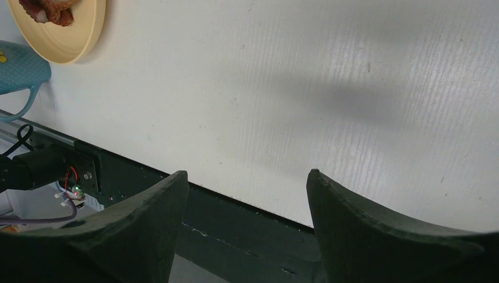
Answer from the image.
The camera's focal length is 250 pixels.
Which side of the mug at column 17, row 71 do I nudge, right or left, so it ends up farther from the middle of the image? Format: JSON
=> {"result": "right"}
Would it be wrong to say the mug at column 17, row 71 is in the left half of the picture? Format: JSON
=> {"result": "no"}
